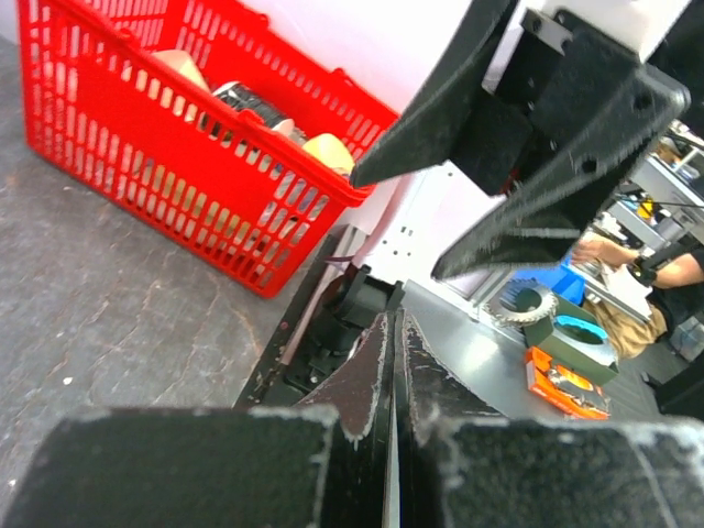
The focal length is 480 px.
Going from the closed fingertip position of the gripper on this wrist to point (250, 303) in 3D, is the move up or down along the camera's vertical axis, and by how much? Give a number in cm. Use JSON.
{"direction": "down", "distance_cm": 3.5}

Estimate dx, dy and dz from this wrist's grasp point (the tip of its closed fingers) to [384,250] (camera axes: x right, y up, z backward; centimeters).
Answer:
(2.6, 3.5, -42.1)

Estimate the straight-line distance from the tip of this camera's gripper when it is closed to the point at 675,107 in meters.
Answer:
0.14

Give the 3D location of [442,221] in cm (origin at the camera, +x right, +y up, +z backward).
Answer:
(17.1, 7.9, -87.9)

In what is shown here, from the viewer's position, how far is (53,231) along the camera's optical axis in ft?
1.96

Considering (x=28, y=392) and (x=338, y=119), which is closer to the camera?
(x=28, y=392)

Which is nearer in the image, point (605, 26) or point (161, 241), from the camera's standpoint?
point (605, 26)

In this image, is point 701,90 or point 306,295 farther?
point 306,295

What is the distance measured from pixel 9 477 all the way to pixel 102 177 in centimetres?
37.8

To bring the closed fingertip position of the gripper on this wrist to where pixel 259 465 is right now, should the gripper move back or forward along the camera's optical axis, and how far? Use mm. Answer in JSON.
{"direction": "back", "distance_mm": 117}

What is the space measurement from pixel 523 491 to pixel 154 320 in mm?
601

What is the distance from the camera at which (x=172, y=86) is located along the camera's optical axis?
0.53m

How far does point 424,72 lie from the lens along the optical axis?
29.57 inches

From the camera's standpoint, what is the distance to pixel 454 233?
2.902 feet

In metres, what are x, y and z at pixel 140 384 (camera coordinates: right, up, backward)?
(-0.218, -0.125, -0.515)

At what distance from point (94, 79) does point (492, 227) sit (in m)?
0.54

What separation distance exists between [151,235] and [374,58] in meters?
0.43

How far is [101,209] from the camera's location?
658 mm

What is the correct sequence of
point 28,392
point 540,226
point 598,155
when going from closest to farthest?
point 598,155 < point 540,226 < point 28,392

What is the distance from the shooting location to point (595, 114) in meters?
0.21

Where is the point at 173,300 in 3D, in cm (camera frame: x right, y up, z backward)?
(-21.8, -4.5, -60.9)

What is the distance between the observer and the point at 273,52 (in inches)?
30.69

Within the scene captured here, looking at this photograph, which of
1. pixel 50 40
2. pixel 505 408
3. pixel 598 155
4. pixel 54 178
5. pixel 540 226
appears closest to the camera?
pixel 598 155

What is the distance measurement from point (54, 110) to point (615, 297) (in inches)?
52.53

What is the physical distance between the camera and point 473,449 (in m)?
0.03

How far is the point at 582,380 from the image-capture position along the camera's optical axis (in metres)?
0.89

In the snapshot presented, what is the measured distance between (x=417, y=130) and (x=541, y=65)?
74mm
